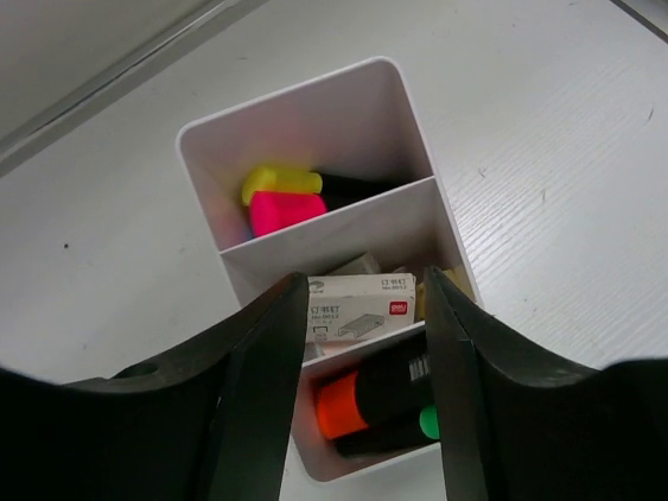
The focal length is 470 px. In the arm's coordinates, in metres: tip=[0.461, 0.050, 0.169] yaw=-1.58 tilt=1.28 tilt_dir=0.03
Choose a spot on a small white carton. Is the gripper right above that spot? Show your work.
Small white carton: at (356, 309)
Going straight down, the gripper lands at: (397, 324)
Offset right in the picture ≈ -0.018 m
Offset up in the picture ≈ 0.008 m
Picture right, in the arm's axes = (cos(yaw), sin(yaw)) = (cos(-1.58), sin(-1.58)) = (-0.009, -1.000)
Picture up, in the arm's axes = (-sin(yaw), cos(yaw)) = (1.000, -0.009)
Move = offset right × picture right + offset up × picture up = -0.018 × (-0.009, -1.000) + 0.008 × (1.000, -0.009) = (0.008, 0.018) m
Goal = tip + move = (0.461, 0.050) + (0.008, 0.018) = (0.469, 0.068) m
Length of the move = √(0.008² + 0.018²) = 0.01970 m
Lined up (within 0.02 m)? 0.01970 < 0.02, so yes
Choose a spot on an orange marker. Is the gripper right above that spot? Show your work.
Orange marker: at (356, 394)
Going straight down, the gripper lands at: (397, 324)
Offset right in the picture ≈ -0.020 m
Offset up in the picture ≈ -0.030 m
Picture right, in the arm's axes = (cos(yaw), sin(yaw)) = (cos(-1.58), sin(-1.58)) = (-0.009, -1.000)
Picture up, in the arm's axes = (-sin(yaw), cos(yaw)) = (1.000, -0.009)
Move = offset right × picture right + offset up × picture up = -0.020 × (-0.009, -1.000) + (-0.030) × (1.000, -0.009) = (-0.030, 0.020) m
Goal = tip + move = (0.461, 0.050) + (-0.030, 0.020) = (0.431, 0.070) m
Length of the move = √((-0.030)² + 0.020²) = 0.036 m
Lined up (within 0.02 m)? 0.036 ≥ 0.02, so no
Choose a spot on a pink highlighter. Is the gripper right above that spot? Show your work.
Pink highlighter: at (285, 211)
Going straight down, the gripper lands at: (397, 324)
Offset right in the picture ≈ -0.045 m
Offset up in the picture ≈ 0.046 m
Picture right, in the arm's axes = (cos(yaw), sin(yaw)) = (cos(-1.58), sin(-1.58)) = (-0.009, -1.000)
Picture up, in the arm's axes = (-sin(yaw), cos(yaw)) = (1.000, -0.009)
Move = offset right × picture right + offset up × picture up = -0.045 × (-0.009, -1.000) + 0.046 × (1.000, -0.009) = (0.046, 0.045) m
Goal = tip + move = (0.461, 0.050) + (0.046, 0.045) = (0.507, 0.095) m
Length of the move = √(0.046² + 0.045²) = 0.064 m
Lined up (within 0.02 m)? 0.064 ≥ 0.02, so no
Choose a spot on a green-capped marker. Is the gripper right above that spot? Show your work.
Green-capped marker: at (427, 420)
Going straight down, the gripper lands at: (397, 324)
Offset right in the picture ≈ 0.012 m
Offset up in the picture ≈ -0.042 m
Picture right, in the arm's axes = (cos(yaw), sin(yaw)) = (cos(-1.58), sin(-1.58)) = (-0.009, -1.000)
Picture up, in the arm's axes = (-sin(yaw), cos(yaw)) = (1.000, -0.009)
Move = offset right × picture right + offset up × picture up = 0.012 × (-0.009, -1.000) + (-0.042) × (1.000, -0.009) = (-0.042, -0.012) m
Goal = tip + move = (0.461, 0.050) + (-0.042, -0.012) = (0.419, 0.038) m
Length of the move = √((-0.042)² + (-0.012)²) = 0.044 m
Lined up (within 0.02 m)? 0.044 ≥ 0.02, so no
